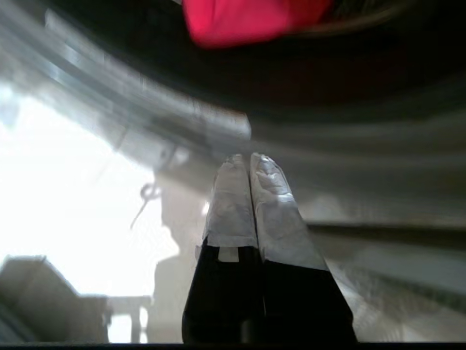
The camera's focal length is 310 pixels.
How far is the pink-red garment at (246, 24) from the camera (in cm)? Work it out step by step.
True size: about 12.2 cm
Endpoints: (187, 24), (314, 24)
Apparent size = 314 - 187 = 127 px
Distance = focal length * true size / apparent size = 310 * 12.2 / 127 = 29.8 cm
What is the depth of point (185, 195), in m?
0.678
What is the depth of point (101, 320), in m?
0.610
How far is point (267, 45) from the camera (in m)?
0.307
